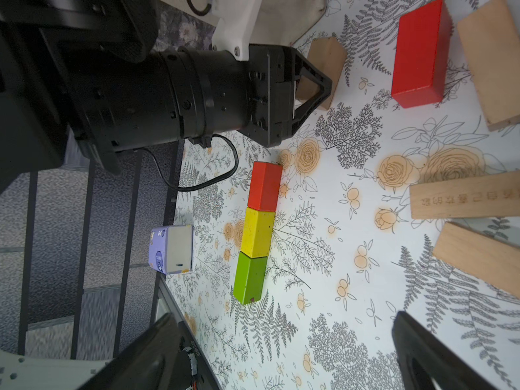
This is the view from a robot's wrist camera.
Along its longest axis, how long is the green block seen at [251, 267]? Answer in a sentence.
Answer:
It's about 0.061 meters long.
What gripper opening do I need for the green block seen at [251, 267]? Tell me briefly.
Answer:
0.040 meters or so.
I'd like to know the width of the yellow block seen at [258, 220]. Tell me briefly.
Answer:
Something like 0.039 meters.
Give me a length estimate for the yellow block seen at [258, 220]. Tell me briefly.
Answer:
Looks like 0.059 meters.
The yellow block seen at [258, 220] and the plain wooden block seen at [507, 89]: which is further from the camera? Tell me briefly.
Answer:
Looks like the yellow block.
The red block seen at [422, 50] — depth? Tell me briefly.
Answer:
0.157 meters from the camera.
